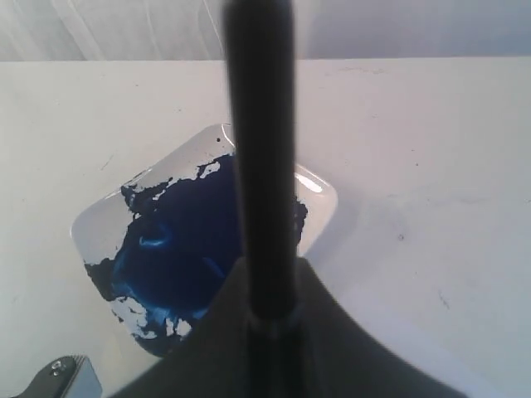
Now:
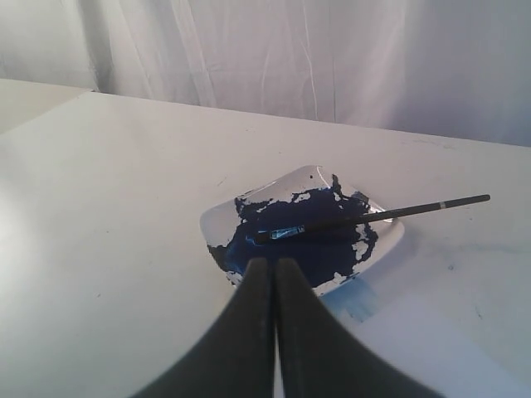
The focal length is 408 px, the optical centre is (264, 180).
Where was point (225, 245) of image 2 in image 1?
[112, 256]
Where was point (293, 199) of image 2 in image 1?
[199, 174]
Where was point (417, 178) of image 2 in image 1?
[347, 119]
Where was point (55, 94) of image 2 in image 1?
out of view
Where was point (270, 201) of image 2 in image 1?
[170, 181]
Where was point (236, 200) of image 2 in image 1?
[123, 188]
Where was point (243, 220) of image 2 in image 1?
[136, 216]
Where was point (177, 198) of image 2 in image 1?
[48, 196]
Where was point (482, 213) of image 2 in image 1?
[428, 154]
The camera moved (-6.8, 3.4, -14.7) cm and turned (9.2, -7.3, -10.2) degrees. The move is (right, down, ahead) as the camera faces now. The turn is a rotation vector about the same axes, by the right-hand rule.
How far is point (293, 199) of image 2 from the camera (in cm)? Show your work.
Match in image 1: (199, 174)
Lens distortion: small
With the camera's turn undone = (199, 174) rotated by (-9.2, 7.3, 10.2) degrees = (247, 233)
Disparity in x = 247 - 293 = -46 px
Pixels from centre = 247 - 264 = -17 px
Depth = (focal length × move right - pixels from centre × move ahead) / disparity = (408 × (-6.8) - (-17) × (-14.7)) / (-46) = (-2774.4 - 249.9) / (-46) = -3024.3 / (-46) = 65.7 cm
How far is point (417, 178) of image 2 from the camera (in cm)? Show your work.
Match in image 1: (347, 119)
Lens distortion: small
With the camera's turn undone = (347, 119) rotated by (-9.2, 7.3, 10.2) degrees = (406, 204)
Disparity in y = 204 - 178 = 26 px
Pixels from centre = 204 - 180 = 24 px
Depth = (focal length × move down - pixels from centre × move ahead) / disparity = (408 × 3.4 - 24 × (-14.7)) / 26 = (1387.2 - (-352.8)) / 26 = 1740 / 26 = 66.9 cm
